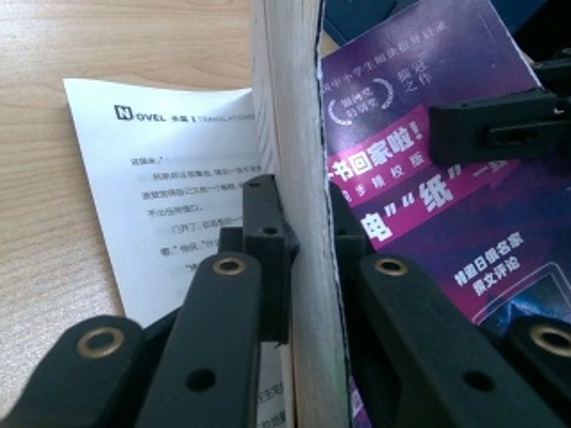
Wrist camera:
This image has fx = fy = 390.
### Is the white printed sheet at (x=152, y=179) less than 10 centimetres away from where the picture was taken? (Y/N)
N

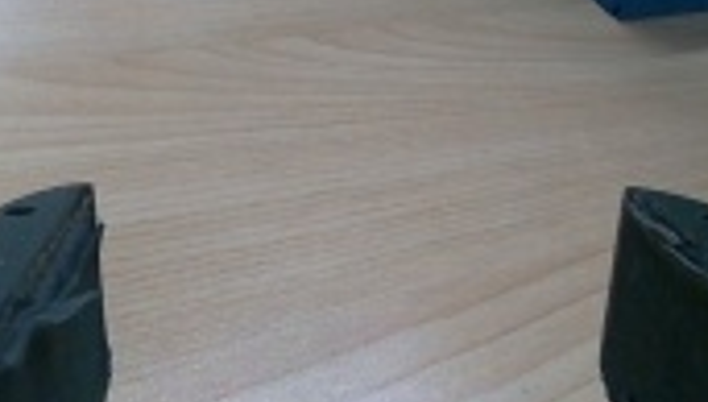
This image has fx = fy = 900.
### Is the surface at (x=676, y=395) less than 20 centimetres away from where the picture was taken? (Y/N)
Y

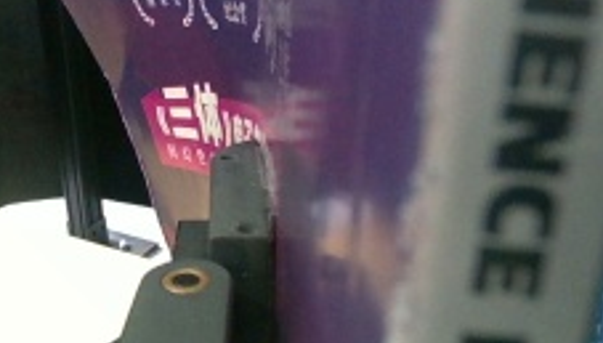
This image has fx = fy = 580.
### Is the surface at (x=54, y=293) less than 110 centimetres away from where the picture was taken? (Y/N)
Y

